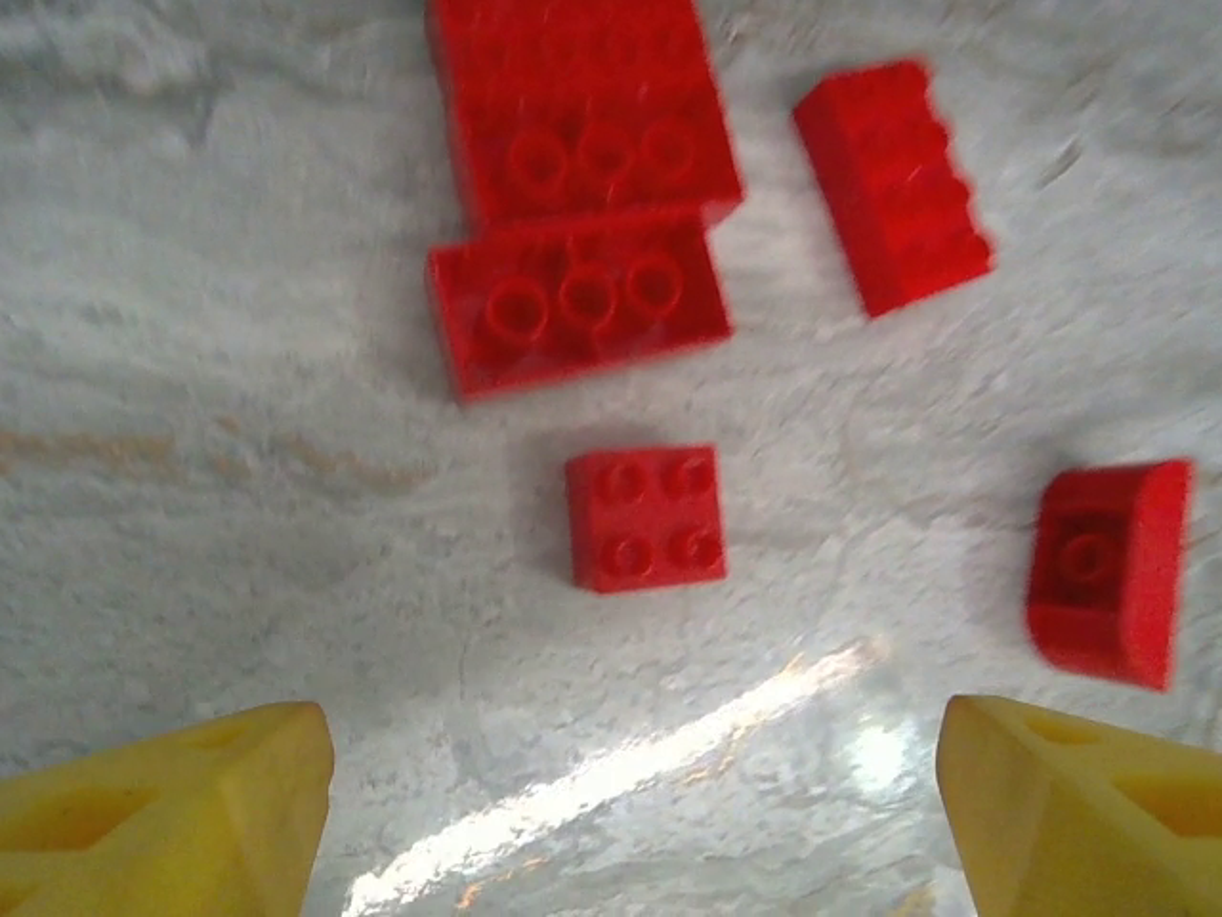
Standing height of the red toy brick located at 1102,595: 3.4cm
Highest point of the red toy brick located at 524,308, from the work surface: 2.2cm
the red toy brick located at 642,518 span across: 3.4cm
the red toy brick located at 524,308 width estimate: 3.2cm
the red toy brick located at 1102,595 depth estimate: 19.5cm
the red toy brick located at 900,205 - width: 3.4cm
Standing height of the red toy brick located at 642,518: 2.2cm
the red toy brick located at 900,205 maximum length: 6.2cm
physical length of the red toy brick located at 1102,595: 5.7cm
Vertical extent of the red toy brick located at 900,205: 2.0cm
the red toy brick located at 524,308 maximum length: 6.4cm
